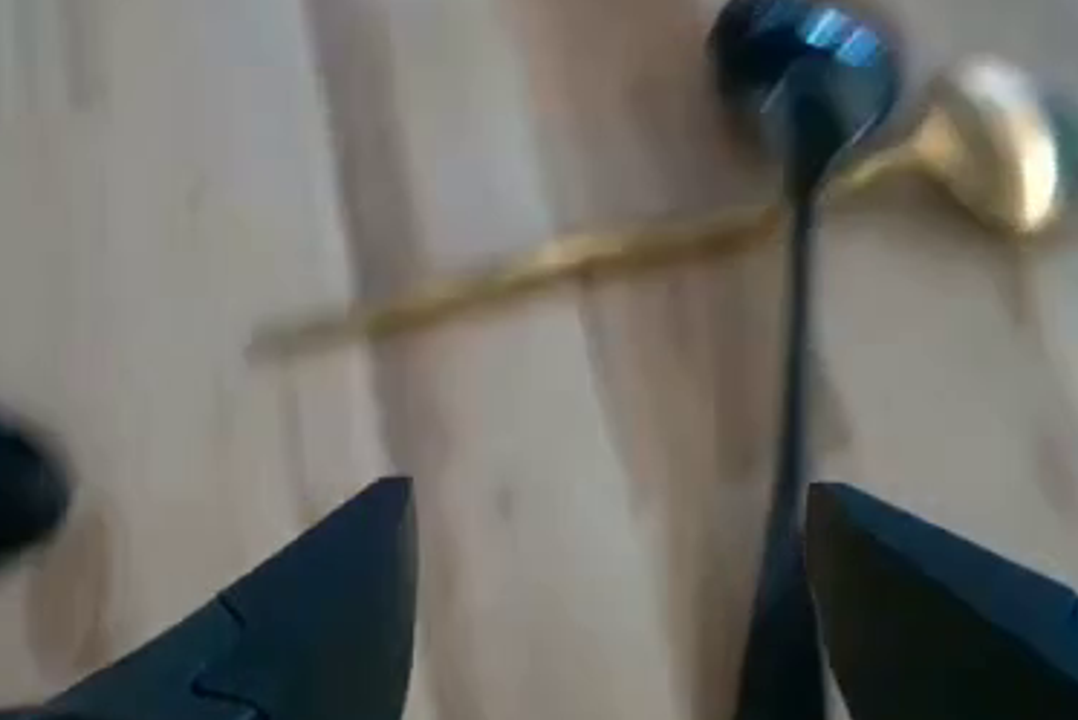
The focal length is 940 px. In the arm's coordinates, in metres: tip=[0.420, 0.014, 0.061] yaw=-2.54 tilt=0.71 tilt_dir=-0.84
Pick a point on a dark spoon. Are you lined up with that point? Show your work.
Dark spoon: pixel (807, 67)
Going straight down, the gripper lands at: (644, 582)
Gap right in the picture ≈ 0.037 m
Gap up in the picture ≈ 0.100 m
Picture right, in the arm's axes = (cos(yaw), sin(yaw)) = (cos(-2.54), sin(-2.54)) = (-0.824, -0.566)
Picture up, in the arm's axes = (-sin(yaw), cos(yaw)) = (0.566, -0.824)
Move = gap right · picture right + gap up · picture up = 0.037 · (-0.824, -0.566) + 0.100 · (0.566, -0.824) = (0.026, -0.103) m
New position = tip + move = (0.420, 0.014) + (0.026, -0.103) = (0.446, -0.089) m
Length of the move = √(0.026² + (-0.103)²) = 0.106 m
Lined up (within 0.02 m)? 0.106 ≥ 0.02, so no
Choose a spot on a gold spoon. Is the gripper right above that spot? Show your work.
Gold spoon: pixel (995, 140)
Going straight down, the gripper lands at: (644, 582)
Gap right in the picture ≈ 0.072 m
Gap up in the picture ≈ 0.084 m
Picture right, in the arm's axes = (cos(yaw), sin(yaw)) = (cos(-2.54), sin(-2.54)) = (-0.824, -0.566)
Picture up, in the arm's axes = (-sin(yaw), cos(yaw)) = (0.566, -0.824)
Move = gap right · picture right + gap up · picture up = 0.072 · (-0.824, -0.566) + 0.084 · (0.566, -0.824) = (-0.012, -0.110) m
New position = tip + move = (0.420, 0.014) + (-0.012, -0.110) = (0.408, -0.096) m
Length of the move = √((-0.012)² + (-0.110)²) = 0.111 m
Lined up (within 0.02 m)? 0.111 ≥ 0.02, so no
